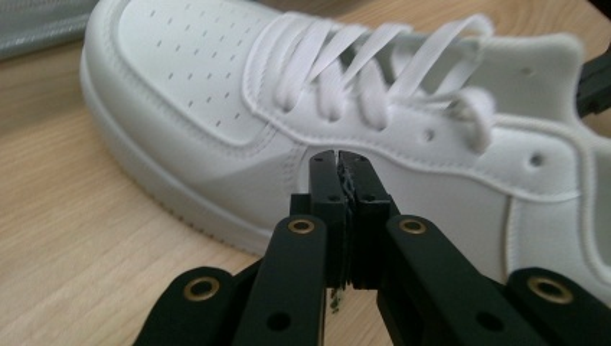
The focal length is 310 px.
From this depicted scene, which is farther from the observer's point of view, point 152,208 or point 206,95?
point 152,208

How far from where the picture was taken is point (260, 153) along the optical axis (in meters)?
0.112

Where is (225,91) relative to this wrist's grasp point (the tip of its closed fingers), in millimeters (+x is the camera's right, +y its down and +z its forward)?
(-42, -35, 15)

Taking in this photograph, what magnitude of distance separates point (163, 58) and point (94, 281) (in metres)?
0.096

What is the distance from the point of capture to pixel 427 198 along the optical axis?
10.7cm

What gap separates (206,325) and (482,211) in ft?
0.290

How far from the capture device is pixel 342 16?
24.7cm

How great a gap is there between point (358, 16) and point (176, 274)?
9.04 inches

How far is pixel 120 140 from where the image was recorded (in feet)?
0.431

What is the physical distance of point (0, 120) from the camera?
0.142m

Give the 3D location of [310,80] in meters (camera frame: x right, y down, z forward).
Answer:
(0.002, -0.032, 0.109)

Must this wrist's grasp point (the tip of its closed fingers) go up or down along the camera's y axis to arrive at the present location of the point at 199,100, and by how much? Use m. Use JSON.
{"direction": "up", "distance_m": 0.029}

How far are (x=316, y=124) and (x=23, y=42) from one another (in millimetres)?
157

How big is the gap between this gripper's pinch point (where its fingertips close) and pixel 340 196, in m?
0.030

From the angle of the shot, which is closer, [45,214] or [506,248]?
[506,248]

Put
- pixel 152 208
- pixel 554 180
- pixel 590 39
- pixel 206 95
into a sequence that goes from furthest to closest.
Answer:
pixel 590 39 → pixel 152 208 → pixel 206 95 → pixel 554 180

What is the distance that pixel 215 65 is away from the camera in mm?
130

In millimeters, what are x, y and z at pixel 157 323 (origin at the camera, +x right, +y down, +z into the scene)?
(-24, 25, 51)

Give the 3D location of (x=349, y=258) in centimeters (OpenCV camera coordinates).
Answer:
(1.2, 2.3, 8.6)

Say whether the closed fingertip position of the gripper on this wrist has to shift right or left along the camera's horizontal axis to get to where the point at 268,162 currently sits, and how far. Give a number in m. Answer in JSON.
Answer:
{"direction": "left", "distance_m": 0.023}

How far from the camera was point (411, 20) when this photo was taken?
27.2 centimetres

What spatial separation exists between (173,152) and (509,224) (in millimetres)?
118

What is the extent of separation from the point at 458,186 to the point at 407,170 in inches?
0.67

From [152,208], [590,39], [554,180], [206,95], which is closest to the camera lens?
[554,180]

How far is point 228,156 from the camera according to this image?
114 mm

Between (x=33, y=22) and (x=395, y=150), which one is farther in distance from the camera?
(x=33, y=22)

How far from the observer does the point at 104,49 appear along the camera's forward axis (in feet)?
0.391
